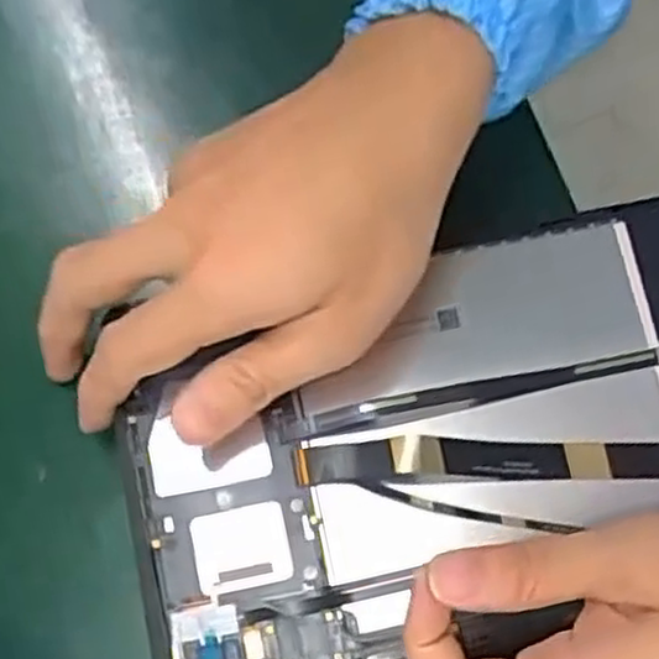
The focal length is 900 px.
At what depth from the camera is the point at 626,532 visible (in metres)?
0.257

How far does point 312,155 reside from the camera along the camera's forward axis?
0.301 meters

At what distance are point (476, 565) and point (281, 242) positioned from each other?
0.118 m

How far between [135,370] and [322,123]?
100 mm

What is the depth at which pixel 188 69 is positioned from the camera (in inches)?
16.55

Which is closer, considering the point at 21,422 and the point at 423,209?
the point at 423,209

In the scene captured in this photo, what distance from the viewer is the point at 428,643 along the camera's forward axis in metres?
0.259

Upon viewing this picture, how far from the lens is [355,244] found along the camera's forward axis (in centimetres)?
30.1

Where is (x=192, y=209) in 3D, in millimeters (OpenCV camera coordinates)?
(-42, -35, 303)

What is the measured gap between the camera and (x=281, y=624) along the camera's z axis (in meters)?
0.300

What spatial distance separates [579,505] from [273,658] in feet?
0.396

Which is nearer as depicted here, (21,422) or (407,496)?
(407,496)

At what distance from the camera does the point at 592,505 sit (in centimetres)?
31.0

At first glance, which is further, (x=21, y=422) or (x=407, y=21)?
(x=21, y=422)

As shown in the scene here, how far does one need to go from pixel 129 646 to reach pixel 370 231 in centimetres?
17.5

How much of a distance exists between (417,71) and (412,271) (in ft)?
0.202

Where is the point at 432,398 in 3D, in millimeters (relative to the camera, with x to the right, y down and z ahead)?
(37, 25, 323)

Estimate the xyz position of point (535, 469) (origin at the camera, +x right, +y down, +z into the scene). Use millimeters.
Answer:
(74, 50, 314)

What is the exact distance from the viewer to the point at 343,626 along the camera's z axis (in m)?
0.299

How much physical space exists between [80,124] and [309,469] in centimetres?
18.5

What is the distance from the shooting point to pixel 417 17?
0.318 meters
